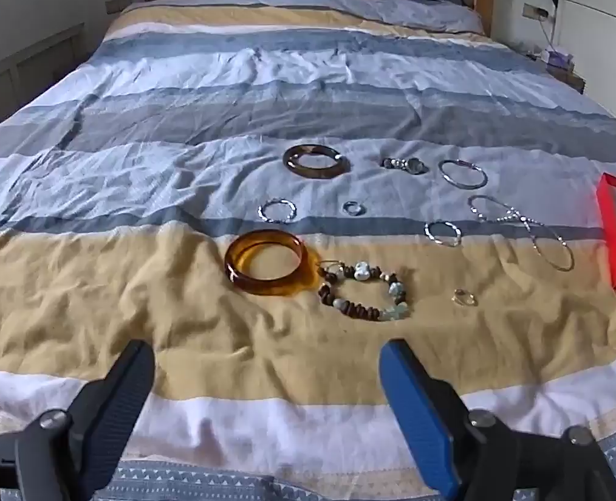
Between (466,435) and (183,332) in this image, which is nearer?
(466,435)

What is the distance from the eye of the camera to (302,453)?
0.663ft

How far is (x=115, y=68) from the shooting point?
34.43 inches

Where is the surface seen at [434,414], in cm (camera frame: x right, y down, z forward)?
(3.1, 3.9, 8.1)

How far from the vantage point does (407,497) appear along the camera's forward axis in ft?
0.581

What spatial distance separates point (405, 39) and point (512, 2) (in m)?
1.136

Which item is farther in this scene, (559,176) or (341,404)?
(559,176)

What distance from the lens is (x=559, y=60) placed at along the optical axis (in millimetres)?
1493

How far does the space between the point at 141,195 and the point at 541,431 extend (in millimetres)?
455

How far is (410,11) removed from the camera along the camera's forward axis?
1359 mm

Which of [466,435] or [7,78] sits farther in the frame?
[7,78]

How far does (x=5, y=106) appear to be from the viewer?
1135 mm

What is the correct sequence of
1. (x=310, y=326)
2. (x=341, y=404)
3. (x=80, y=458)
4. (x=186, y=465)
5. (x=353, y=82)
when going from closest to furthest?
1. (x=80, y=458)
2. (x=186, y=465)
3. (x=341, y=404)
4. (x=310, y=326)
5. (x=353, y=82)

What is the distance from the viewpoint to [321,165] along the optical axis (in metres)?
0.455

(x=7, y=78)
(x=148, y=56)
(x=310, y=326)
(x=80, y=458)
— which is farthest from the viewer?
(x=7, y=78)

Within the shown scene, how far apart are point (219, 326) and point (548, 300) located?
0.292 metres

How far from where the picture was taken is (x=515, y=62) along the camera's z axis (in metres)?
1.033

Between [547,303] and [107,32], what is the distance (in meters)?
1.686

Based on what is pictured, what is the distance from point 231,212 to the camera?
0.381 meters

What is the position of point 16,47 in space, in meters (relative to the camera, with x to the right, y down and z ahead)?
(-1.292, -0.930, 1.108)

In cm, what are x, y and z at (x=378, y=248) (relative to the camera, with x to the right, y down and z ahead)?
(6.6, -0.1, 34.6)

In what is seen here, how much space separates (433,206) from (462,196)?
5.2cm
